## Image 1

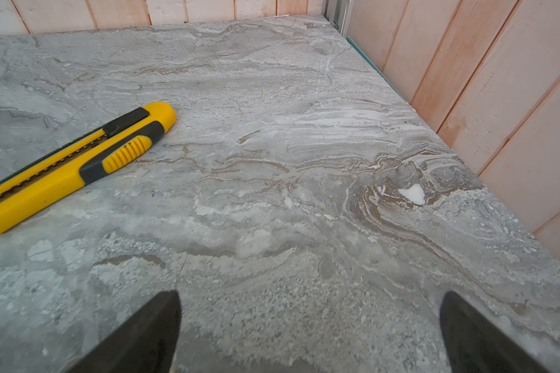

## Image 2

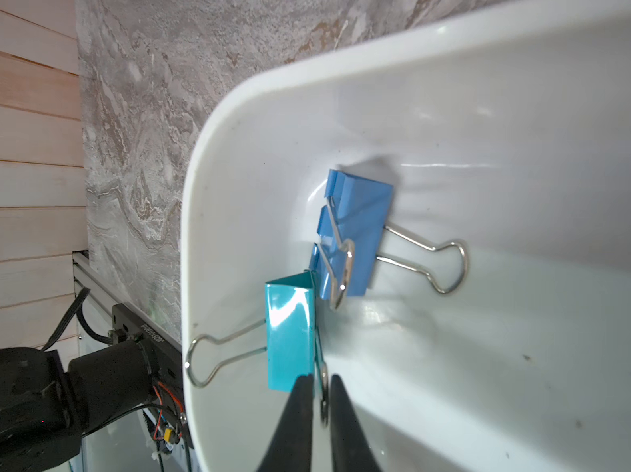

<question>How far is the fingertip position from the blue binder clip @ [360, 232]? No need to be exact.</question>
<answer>57 mm.</answer>
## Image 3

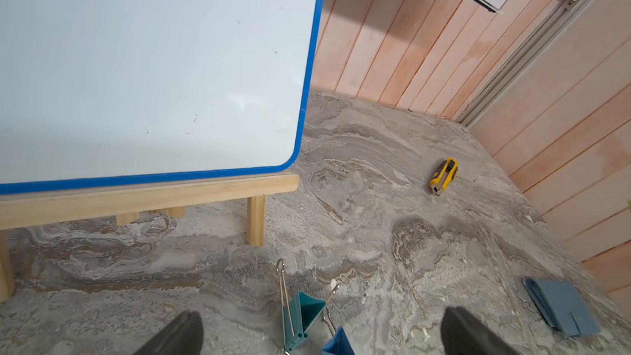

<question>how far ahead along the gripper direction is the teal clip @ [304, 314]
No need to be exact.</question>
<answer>75 mm.</answer>
